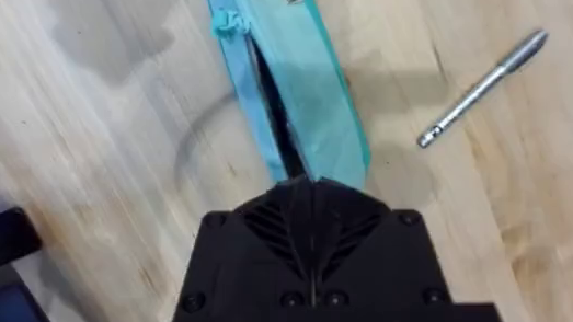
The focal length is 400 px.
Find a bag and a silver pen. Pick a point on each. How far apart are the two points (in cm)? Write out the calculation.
Bag: pixel (305, 90), depth ≈ 27.6 cm
Silver pen: pixel (483, 88), depth ≈ 35.3 cm
Offset in the image plane ≈ 15.7 cm
Depth offset = 35.3 - 27.6 = 7.7 cm
Distance = sqrt(offset in the image plane^2 + depth offset^2) = sqrt(15.7^2 + 7.7^2) = 17.5 cm
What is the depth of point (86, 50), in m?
0.347
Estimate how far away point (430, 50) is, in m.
0.353
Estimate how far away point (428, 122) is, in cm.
36.7
